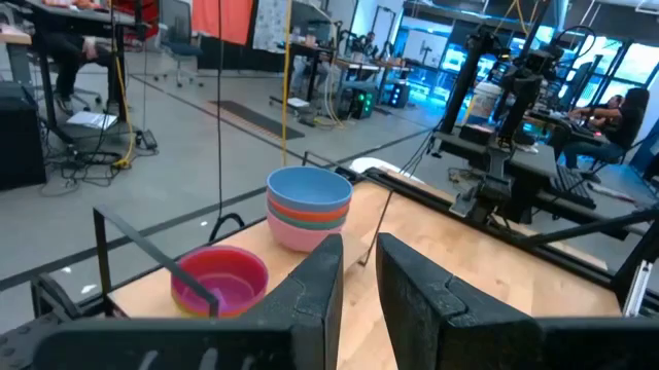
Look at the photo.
Would you say the surface at [162, 110] lies more than 2 metres from where the camera is? Reply YES or NO. YES
please estimate depth for the surface at [198, 199]
Roughly is fine. 2.2 metres
depth from camera for the surface at [586, 256]
Roughly is fine. 0.9 metres
